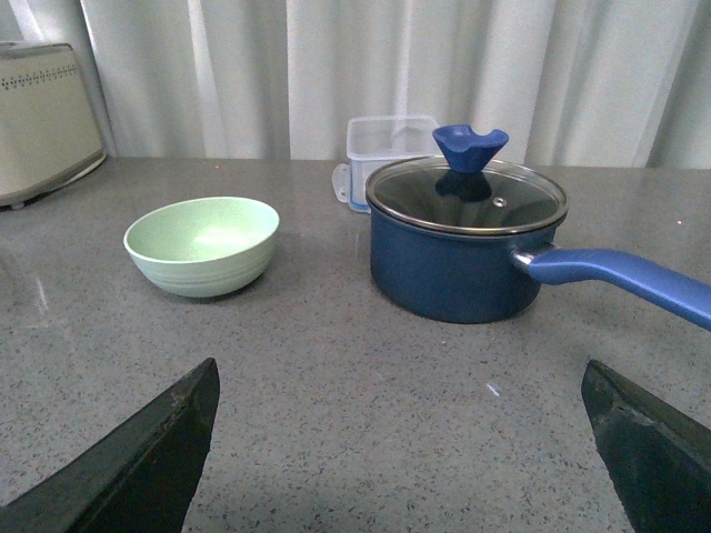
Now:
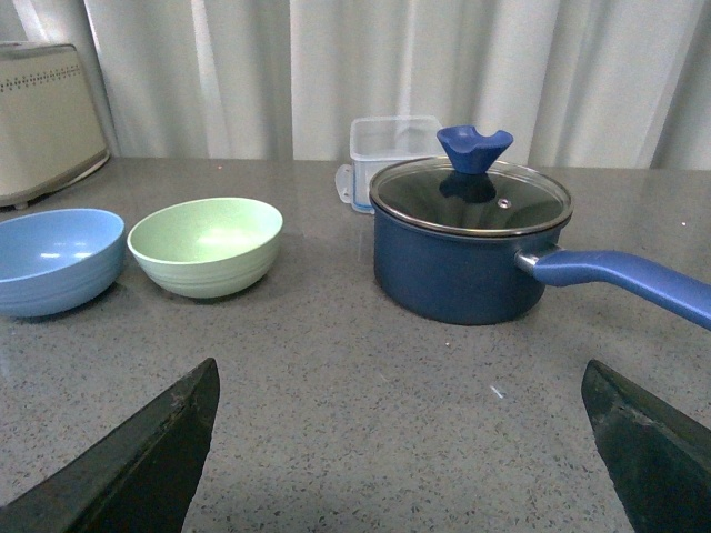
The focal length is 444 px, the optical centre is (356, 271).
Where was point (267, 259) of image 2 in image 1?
[263, 258]
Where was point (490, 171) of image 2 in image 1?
[486, 170]
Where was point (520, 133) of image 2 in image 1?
[517, 132]
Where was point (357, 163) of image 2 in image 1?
[353, 163]
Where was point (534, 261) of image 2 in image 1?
[530, 259]
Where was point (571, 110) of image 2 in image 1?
[568, 109]
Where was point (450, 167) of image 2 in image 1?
[446, 166]
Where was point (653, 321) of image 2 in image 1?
[649, 319]
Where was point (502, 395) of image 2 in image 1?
[498, 393]
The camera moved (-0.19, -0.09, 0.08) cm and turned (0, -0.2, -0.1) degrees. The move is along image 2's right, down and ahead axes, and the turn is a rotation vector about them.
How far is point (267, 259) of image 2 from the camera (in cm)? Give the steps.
In image 1: (263, 258)
Lens distortion: small
Without the rotation = (263, 258) rotated by (0, 0.2, 0.1) degrees = (265, 258)
Disparity in x = 265 − 267 = -2 px, too small to triangulate
Depth by eye ≈ 38.8 cm
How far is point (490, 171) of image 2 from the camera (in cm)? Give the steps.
In image 1: (486, 170)
Lens distortion: small
Without the rotation = (486, 170) rotated by (0, 0.2, 0.1) degrees = (488, 170)
Disparity in x = 488 − 490 = -2 px, too small to triangulate
Depth by eye ≈ 41.2 cm
